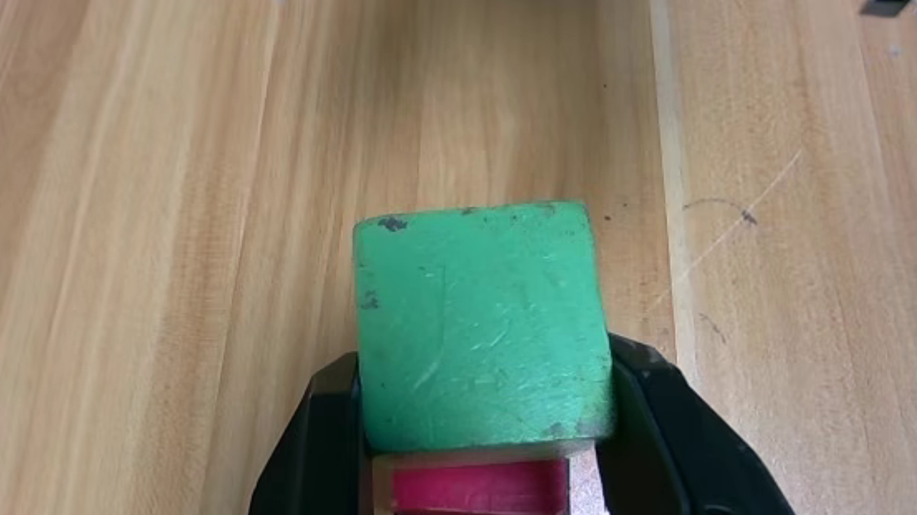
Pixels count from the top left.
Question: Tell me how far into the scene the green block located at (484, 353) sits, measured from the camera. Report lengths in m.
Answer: 0.109 metres

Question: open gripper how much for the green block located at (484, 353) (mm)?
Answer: 41 millimetres

